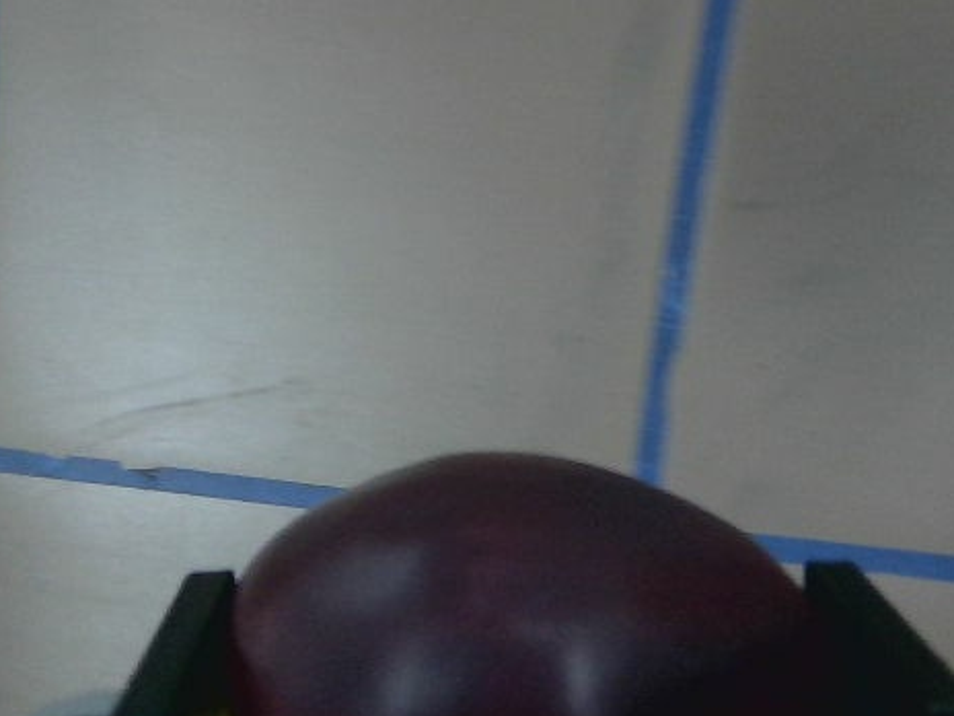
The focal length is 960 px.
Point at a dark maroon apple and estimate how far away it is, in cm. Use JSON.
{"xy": [484, 595], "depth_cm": 13.2}
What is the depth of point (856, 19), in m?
0.306
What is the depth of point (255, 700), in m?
0.131
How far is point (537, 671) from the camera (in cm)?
12.8
